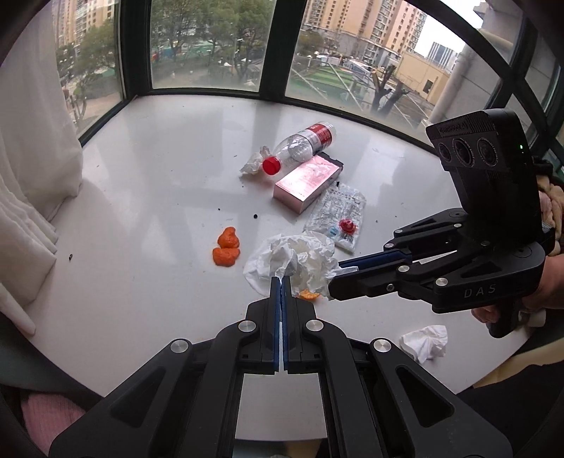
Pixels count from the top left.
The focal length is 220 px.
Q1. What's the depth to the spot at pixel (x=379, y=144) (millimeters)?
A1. 576 millimeters or so.

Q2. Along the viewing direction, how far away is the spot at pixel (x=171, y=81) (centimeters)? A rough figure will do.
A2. I'd say 54 centimeters.

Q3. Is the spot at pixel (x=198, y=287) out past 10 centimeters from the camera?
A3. Yes.

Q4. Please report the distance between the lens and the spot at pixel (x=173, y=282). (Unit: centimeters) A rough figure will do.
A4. 26 centimeters.

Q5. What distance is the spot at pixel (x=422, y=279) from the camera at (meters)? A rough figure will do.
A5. Around 0.10 meters.

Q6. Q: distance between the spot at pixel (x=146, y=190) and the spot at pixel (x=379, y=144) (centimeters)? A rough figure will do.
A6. Roughly 62 centimeters in a straight line.

